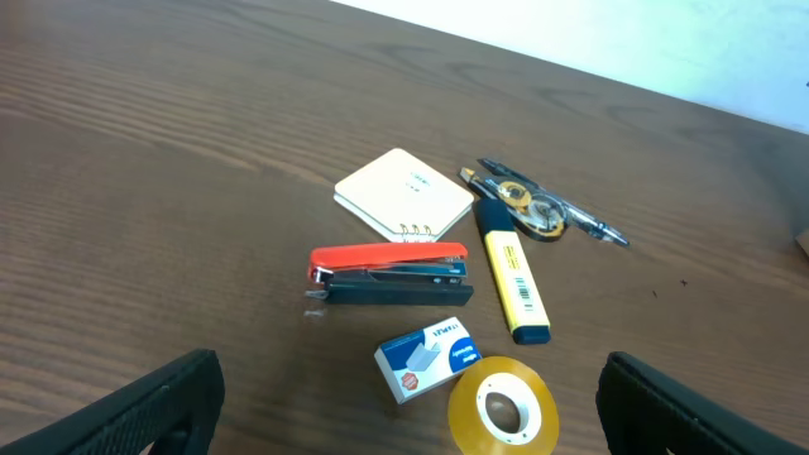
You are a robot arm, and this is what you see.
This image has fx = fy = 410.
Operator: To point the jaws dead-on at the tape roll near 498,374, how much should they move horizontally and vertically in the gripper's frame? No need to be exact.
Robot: right by 50 millimetres, then down by 96 millimetres
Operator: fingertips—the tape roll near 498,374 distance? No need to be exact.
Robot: 143 millimetres
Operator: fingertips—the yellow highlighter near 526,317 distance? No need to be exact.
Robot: 177 millimetres
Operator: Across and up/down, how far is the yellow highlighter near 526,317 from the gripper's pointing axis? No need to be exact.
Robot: right by 74 millimetres, then down by 90 millimetres
